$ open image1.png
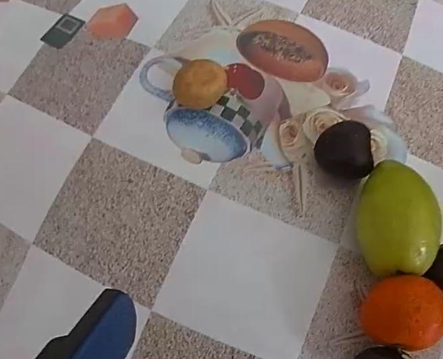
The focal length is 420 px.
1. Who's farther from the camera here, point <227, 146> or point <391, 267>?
point <227, 146>
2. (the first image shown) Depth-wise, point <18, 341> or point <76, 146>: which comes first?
point <18, 341>
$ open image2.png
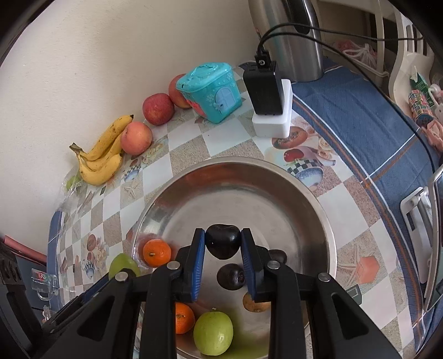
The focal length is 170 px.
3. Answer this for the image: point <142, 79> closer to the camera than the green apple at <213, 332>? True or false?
false
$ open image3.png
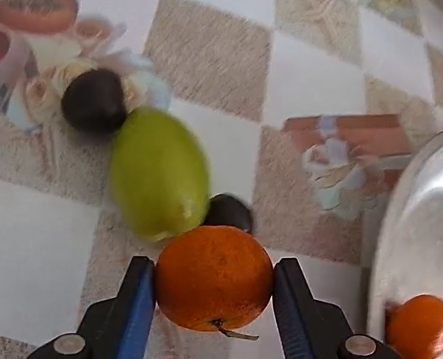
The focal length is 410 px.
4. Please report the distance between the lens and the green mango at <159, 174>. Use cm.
14.5 cm
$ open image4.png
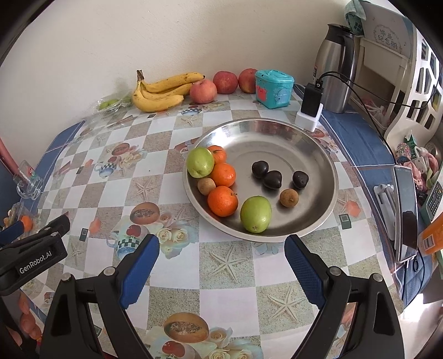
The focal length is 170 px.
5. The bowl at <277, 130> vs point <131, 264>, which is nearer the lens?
point <131, 264>
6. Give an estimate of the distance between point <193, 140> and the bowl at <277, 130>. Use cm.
16.7 cm
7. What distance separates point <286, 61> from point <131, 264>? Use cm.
64.2 cm
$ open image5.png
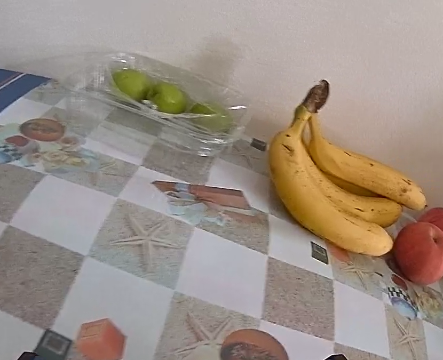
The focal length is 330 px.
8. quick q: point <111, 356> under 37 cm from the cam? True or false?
true
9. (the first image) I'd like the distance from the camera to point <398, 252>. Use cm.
15.7 cm
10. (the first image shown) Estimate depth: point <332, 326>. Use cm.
17.4 cm
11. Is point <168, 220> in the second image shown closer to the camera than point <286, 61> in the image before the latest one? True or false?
true
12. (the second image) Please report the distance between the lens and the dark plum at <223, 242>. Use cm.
11.4 cm
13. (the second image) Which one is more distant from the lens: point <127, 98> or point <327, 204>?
point <127, 98>
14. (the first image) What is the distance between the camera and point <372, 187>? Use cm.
17.1 cm
